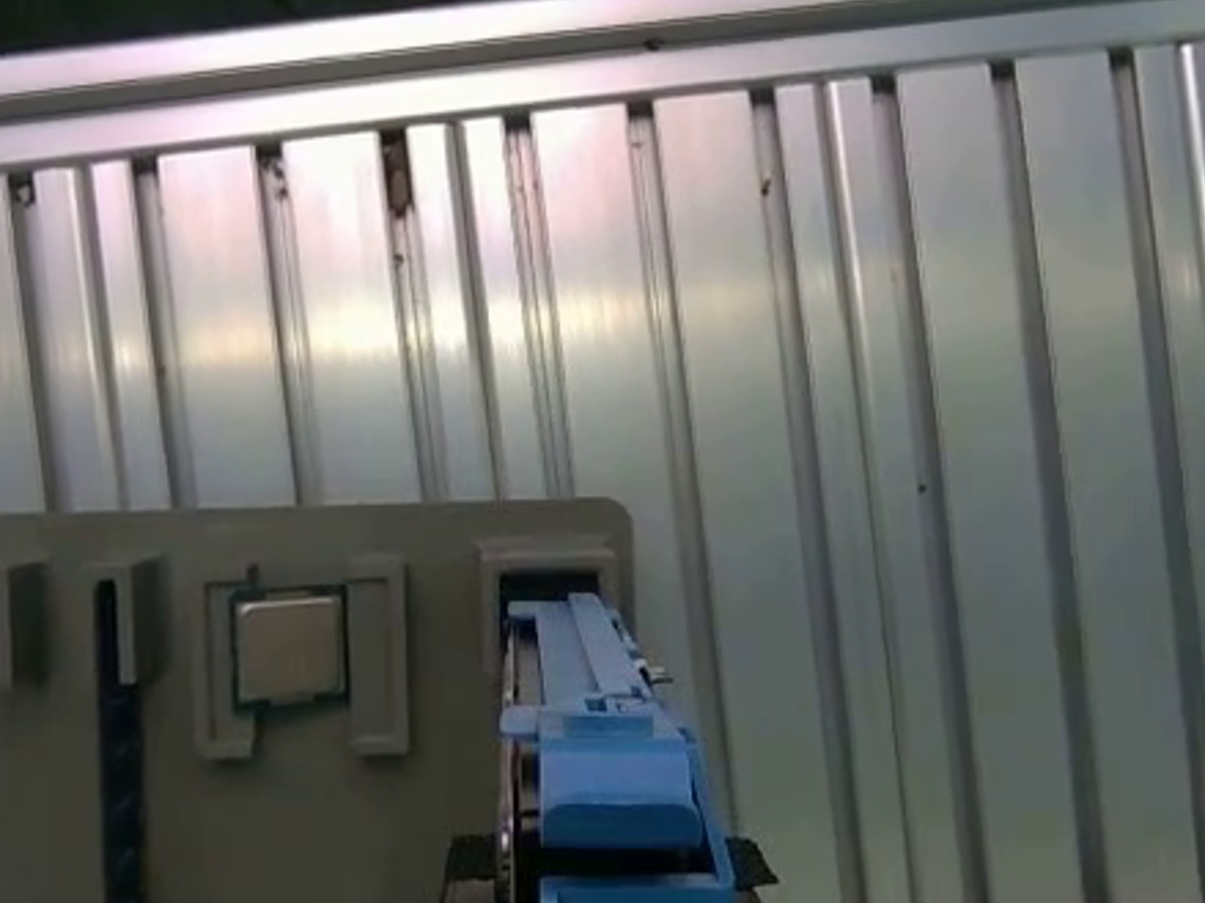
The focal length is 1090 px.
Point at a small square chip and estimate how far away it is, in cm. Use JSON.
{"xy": [286, 649], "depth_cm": 32.8}
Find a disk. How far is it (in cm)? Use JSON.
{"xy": [605, 852], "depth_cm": 12.2}
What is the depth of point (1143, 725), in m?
0.35
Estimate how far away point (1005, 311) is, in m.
0.35
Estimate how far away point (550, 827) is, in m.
0.12
